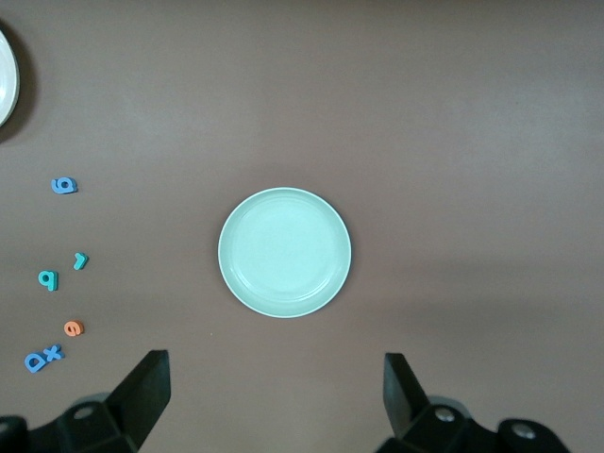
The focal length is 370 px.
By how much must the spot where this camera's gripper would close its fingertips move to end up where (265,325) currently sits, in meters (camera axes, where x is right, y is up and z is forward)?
(-0.052, -0.097, 0.426)

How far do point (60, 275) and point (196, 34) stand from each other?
0.435 metres

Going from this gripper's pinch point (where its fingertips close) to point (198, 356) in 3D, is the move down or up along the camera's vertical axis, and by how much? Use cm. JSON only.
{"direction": "down", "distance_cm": 15.2}

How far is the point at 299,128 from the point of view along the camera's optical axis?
0.547 metres

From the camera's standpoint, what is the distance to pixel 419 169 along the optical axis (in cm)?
55.1

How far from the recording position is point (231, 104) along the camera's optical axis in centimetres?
54.4

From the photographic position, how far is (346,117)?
1.783ft

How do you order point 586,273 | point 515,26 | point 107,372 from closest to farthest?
point 515,26 → point 586,273 → point 107,372

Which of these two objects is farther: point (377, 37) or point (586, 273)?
point (586, 273)

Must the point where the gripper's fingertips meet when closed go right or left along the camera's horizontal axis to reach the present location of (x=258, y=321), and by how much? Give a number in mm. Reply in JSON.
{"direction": "left", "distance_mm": 64}

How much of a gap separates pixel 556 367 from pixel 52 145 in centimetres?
87.4

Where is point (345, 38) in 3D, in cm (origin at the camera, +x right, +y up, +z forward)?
(6.0, 27.6, 52.8)

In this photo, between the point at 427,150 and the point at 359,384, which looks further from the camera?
the point at 359,384

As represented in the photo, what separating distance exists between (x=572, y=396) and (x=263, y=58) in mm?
728

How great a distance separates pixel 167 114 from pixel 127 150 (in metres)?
0.083

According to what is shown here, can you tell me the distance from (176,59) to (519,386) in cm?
74.5

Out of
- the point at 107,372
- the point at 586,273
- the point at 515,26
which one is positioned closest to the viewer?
the point at 515,26

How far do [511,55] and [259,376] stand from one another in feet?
2.058

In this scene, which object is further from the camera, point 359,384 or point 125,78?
point 359,384

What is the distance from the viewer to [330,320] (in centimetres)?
58.6

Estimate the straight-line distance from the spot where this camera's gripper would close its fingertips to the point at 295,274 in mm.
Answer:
408

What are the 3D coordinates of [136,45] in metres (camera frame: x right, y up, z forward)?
(-0.249, 0.270, 0.536)

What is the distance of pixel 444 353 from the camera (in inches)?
23.18

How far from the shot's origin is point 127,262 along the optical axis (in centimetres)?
58.2

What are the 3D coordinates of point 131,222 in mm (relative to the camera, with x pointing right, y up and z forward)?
(-272, 9, 572)

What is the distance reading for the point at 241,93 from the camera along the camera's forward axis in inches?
21.34

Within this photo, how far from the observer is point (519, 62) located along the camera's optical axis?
0.527 meters
